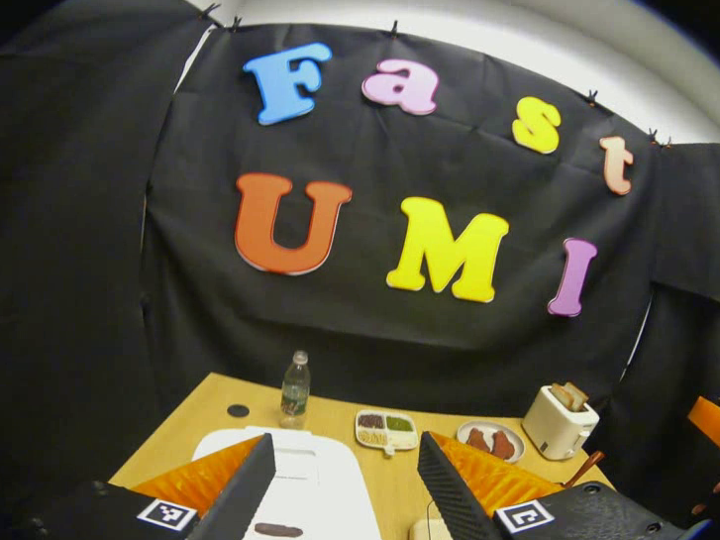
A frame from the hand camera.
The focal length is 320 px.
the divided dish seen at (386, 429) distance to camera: 67.2 cm
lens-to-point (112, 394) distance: 67.1 cm
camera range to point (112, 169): 59.9 cm
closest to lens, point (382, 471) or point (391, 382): Point (382, 471)
